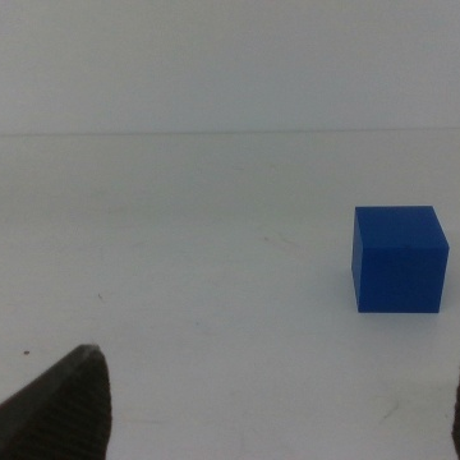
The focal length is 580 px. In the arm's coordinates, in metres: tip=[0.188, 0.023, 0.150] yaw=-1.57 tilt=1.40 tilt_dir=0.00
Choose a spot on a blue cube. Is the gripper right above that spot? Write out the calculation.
Blue cube: at (399, 258)
Going straight down, the gripper lands: below the picture
Error right in the picture ≈ 0.079 m
Error up in the picture ≈ 0.208 m
Picture right, in the arm's axes = (cos(yaw), sin(yaw)) = (cos(-1.57), sin(-1.57)) = (0.001, -1.000)
Picture up, in the arm's axes = (-sin(yaw), cos(yaw)) = (1.000, 0.001)
Move = error right * picture right + error up * picture up = 0.079 * (0.001, -1.000) + 0.208 * (1.000, 0.001) = (0.208, -0.079) m
New position = tip + move = (0.188, 0.023) + (0.208, -0.079) = (0.396, -0.056) m
Length of the move = sqrt(0.208^2 + (-0.079)^2) = 0.222 m
Lined up (within 0.02 m)? 0.222 >= 0.02, so no
